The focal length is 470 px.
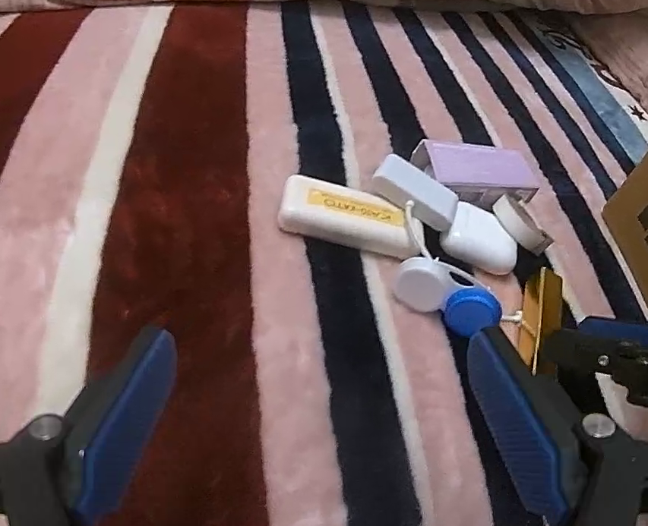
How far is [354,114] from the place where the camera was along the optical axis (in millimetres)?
331

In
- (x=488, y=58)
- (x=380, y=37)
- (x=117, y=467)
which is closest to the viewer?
(x=117, y=467)

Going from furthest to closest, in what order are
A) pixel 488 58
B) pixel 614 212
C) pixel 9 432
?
1. pixel 488 58
2. pixel 614 212
3. pixel 9 432

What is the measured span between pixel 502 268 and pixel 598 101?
36.6 centimetres

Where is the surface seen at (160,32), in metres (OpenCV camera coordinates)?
(-0.139, -0.191, 0.341)

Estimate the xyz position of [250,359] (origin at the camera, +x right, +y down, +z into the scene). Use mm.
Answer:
(-32, 43, 203)

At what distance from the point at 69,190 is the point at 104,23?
0.202m

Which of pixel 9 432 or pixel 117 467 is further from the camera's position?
pixel 9 432

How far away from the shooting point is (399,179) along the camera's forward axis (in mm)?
262

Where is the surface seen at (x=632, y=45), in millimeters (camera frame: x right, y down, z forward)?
(456, -303, 518)

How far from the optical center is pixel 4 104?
24.9cm

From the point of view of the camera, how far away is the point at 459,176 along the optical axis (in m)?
0.282

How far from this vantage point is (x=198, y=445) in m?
0.175

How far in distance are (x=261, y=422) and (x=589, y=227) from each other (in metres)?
0.287

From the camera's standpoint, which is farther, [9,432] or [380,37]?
[380,37]

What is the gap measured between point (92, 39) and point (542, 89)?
45.5 centimetres

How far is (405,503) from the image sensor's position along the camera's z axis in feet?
0.592

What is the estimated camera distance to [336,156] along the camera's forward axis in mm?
299

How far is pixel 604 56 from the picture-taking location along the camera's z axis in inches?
21.53

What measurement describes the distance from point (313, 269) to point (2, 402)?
0.166m

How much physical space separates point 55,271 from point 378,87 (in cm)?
28.4

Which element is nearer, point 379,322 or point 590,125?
point 379,322

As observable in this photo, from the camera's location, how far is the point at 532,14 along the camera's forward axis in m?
0.609
